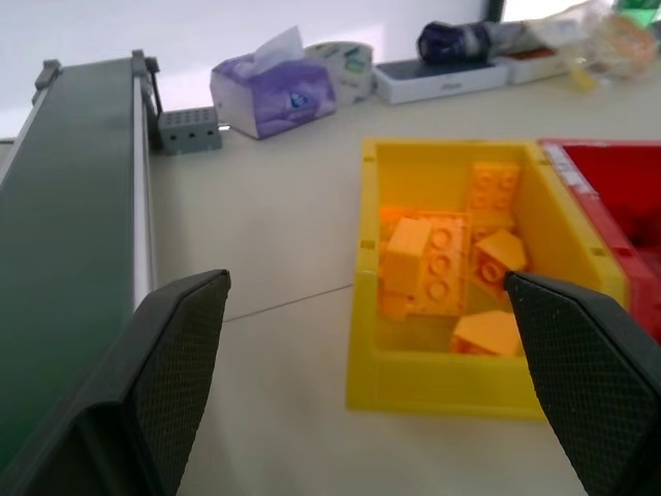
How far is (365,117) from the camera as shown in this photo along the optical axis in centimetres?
48.8

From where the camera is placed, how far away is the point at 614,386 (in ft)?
0.21

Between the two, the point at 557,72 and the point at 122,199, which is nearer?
the point at 122,199

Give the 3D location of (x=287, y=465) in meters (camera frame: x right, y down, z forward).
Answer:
(-0.020, 0.100, 0.187)

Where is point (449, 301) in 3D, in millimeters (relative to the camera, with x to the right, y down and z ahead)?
(71, 31, 243)

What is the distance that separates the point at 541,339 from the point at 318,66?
0.45m

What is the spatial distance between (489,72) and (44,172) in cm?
51.1

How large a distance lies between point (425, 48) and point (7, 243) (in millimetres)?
514

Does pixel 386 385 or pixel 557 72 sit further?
pixel 557 72

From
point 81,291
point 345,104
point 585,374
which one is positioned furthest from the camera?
point 345,104

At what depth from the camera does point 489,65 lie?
0.54 metres

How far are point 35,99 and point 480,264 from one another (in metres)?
0.44

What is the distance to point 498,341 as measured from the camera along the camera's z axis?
20.2cm

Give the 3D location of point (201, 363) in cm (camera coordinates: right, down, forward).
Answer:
(-2.6, 2.3, 8.1)

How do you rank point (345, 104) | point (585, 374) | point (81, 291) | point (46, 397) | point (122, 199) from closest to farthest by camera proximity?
point (585, 374) < point (46, 397) < point (81, 291) < point (122, 199) < point (345, 104)

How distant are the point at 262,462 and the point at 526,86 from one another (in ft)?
1.85

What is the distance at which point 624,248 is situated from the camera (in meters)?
0.18

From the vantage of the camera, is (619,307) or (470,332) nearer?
(619,307)

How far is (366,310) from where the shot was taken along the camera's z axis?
7.08 inches

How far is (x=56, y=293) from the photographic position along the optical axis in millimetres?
181

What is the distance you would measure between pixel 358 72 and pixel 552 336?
1.572 ft

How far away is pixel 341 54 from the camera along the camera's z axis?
1.651ft

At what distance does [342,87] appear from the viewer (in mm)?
498
